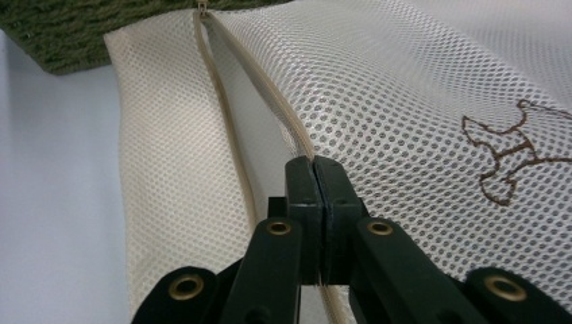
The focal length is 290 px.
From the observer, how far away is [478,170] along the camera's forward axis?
0.475 feet

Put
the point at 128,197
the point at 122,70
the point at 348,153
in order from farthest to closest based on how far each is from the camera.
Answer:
the point at 122,70
the point at 128,197
the point at 348,153

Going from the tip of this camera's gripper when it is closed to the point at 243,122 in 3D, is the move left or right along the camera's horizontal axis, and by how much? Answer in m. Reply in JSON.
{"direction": "left", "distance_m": 0.037}

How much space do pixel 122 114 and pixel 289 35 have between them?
5.28 inches

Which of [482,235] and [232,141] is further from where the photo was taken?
[232,141]

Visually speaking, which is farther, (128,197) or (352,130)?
(128,197)

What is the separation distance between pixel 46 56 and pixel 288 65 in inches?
7.31

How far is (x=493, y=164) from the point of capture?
14.7 centimetres

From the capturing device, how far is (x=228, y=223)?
0.186m

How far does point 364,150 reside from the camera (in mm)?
129

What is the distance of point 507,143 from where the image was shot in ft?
0.506

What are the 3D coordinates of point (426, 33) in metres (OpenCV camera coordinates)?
(0.109, -0.099, 0.224)

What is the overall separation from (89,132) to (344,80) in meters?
0.185

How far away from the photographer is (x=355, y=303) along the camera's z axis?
71mm

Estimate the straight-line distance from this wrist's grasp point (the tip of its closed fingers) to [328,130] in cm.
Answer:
2.6

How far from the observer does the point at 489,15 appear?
27.2 centimetres

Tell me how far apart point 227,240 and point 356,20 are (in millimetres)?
186

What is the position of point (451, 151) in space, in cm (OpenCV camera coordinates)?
(8.0, -0.5, 14.1)

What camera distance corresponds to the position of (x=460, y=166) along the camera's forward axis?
0.465ft

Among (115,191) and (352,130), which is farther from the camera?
(115,191)

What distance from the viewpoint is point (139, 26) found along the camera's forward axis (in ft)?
0.708

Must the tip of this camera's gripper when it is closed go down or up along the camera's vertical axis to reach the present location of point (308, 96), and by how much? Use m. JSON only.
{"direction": "up", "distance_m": 0.037}

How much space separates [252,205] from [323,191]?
0.110 metres

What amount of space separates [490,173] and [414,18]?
0.150 metres

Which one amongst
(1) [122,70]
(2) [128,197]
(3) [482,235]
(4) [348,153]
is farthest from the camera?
(1) [122,70]

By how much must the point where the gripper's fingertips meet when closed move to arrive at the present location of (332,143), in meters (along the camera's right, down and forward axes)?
(0.011, -0.014, 0.013)

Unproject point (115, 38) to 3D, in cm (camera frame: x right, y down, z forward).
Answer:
(-12.6, -9.1, 21.6)
